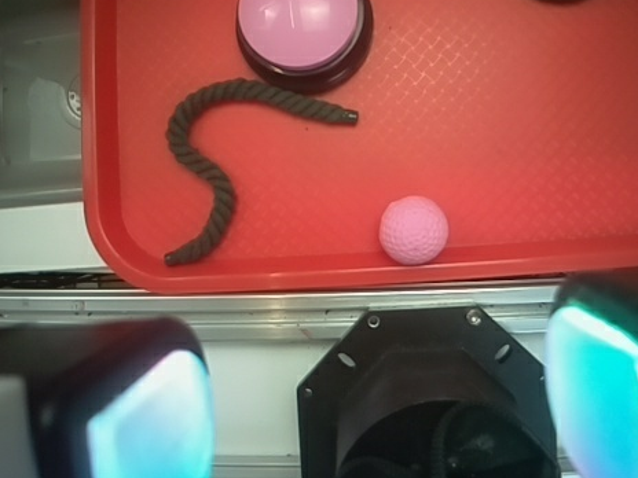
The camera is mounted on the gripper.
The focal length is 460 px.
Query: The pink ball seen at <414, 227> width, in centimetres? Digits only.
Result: 4
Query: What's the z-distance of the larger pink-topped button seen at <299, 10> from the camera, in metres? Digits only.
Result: 0.26
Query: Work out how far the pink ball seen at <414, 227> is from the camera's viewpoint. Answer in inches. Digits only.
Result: 11
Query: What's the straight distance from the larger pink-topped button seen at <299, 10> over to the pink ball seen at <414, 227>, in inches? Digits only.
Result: 6
